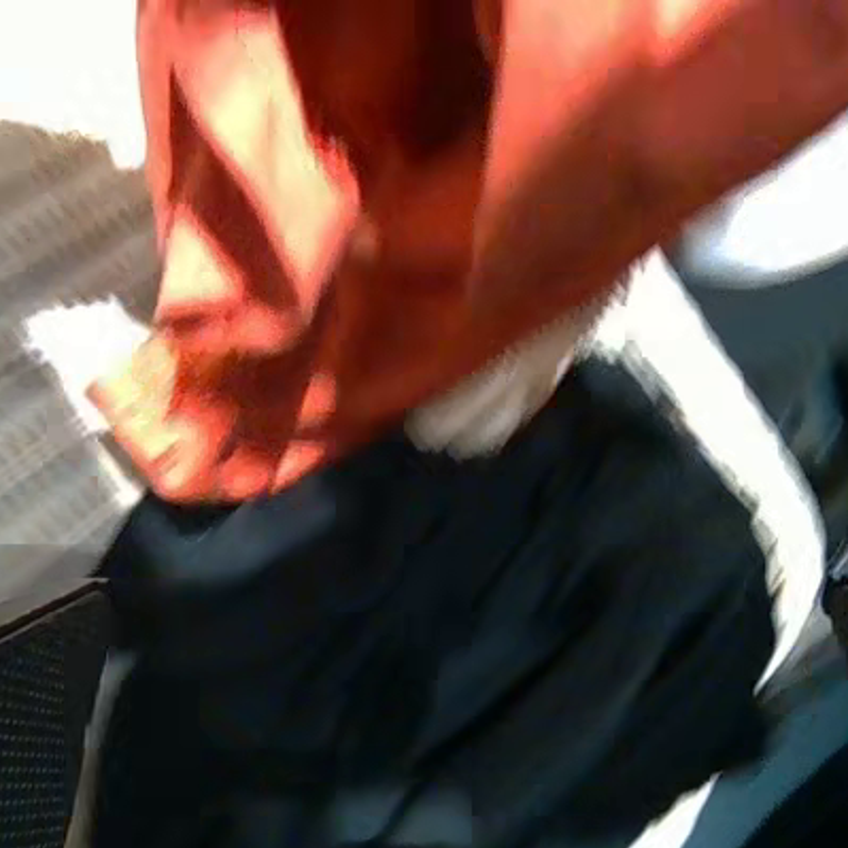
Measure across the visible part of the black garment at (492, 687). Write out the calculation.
Real size: about 22.2 cm
Edge pixels: (96, 809), (771, 603)
Size in the image = sqrt((771 - 96)^2 + (809 - 603)^2) = 706 px
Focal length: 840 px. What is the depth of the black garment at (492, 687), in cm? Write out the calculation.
Depth = focal length * real size / size in the image = 840 * 22.2 / 706 = 26.4 cm
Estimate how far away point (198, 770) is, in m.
0.229
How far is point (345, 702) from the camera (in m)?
0.240
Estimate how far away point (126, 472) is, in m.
0.264
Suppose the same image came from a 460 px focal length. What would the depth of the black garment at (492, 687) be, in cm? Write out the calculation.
Depth = focal length * real size / size in the image = 460 * 22.2 / 706 = 14.5 cm
